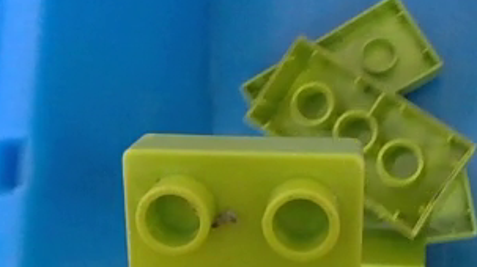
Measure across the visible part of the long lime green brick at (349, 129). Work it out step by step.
Actual size ≈ 6.4 cm
Endpoints: (270, 77), (442, 191)
Size in the image = √((442 - 270)² + (191 - 77)²) = 206 px
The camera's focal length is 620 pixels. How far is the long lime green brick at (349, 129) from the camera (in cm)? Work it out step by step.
Distance from the camera = focal length · actual size / size in the image = 620 · 6.4 / 206 = 19.3 cm
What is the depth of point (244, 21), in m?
0.24
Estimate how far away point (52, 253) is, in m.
0.14
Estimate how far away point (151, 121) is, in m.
0.19
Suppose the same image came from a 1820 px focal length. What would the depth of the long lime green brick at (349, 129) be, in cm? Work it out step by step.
Distance from the camera = focal length · actual size / size in the image = 1820 · 6.4 / 206 = 56.5 cm
